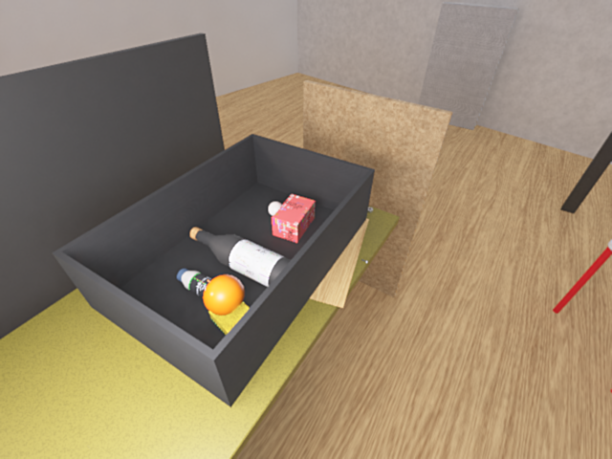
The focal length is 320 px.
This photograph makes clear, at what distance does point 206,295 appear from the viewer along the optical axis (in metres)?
0.621

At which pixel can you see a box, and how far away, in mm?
(294,218), 847 mm

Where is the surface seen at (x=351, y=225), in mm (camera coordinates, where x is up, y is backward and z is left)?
(11, -828, -116)

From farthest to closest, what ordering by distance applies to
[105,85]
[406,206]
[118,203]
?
[406,206] > [118,203] > [105,85]

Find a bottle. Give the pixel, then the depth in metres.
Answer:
(243, 255), 0.735 metres

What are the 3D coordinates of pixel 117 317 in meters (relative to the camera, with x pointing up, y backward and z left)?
(-0.172, -0.630, 0.368)

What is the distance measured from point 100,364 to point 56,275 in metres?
0.428

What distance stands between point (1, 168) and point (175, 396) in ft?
2.047

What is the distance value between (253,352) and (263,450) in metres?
0.788

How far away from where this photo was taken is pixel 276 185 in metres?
1.047

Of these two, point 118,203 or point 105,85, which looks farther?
point 118,203

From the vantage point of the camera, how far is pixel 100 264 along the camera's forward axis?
0.684m

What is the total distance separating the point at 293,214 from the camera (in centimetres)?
85.9

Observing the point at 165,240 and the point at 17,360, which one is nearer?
the point at 17,360

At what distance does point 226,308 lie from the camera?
24.27 inches

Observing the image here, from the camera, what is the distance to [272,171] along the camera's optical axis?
1.023 metres

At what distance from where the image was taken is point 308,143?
137.6 centimetres

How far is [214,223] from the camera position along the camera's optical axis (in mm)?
927

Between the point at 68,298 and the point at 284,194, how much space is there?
24.42 inches
